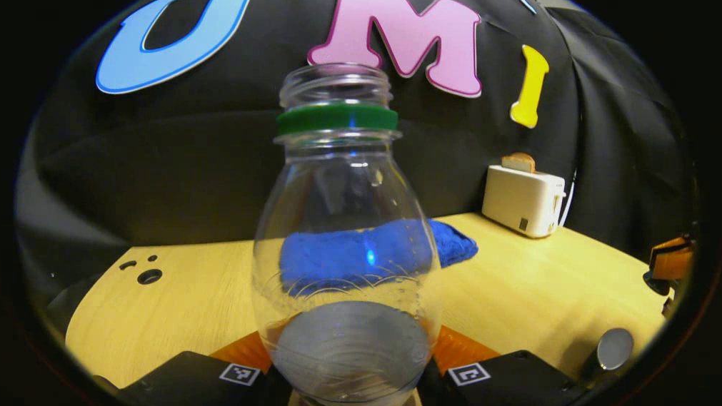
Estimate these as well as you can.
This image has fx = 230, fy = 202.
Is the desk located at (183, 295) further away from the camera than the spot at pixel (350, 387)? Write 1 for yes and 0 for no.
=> 1
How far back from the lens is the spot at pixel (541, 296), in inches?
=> 9.9 inches.
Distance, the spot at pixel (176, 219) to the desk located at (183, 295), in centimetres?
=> Around 21.6 centimetres.
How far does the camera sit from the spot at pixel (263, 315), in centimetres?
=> Roughly 7.3 centimetres.
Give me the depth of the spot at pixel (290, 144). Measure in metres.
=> Approximately 0.080 metres.
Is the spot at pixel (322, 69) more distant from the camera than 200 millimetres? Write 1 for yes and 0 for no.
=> 0
